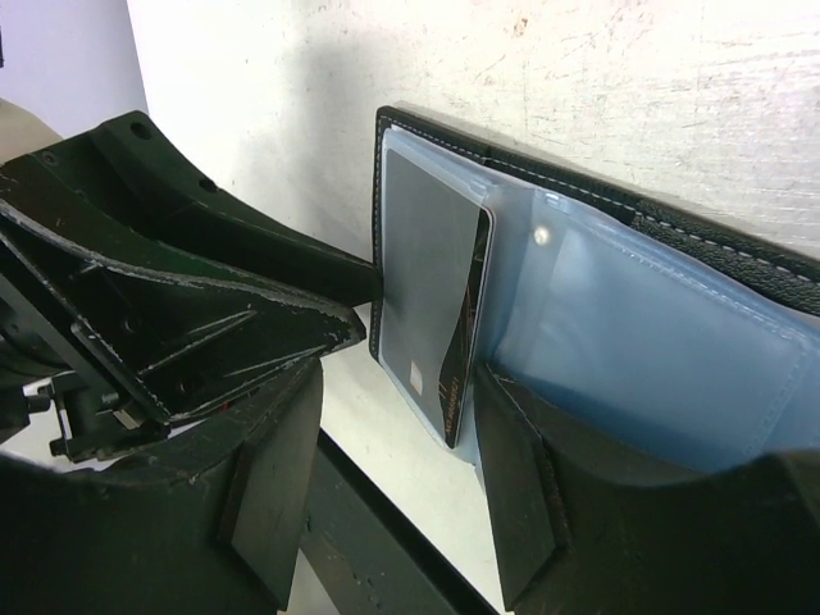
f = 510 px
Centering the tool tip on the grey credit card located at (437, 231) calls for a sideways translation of 1.2 centimetres right.
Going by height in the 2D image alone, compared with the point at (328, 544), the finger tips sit higher.
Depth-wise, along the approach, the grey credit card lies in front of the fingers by 2.8 centimetres.
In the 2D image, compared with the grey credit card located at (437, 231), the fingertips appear lower.
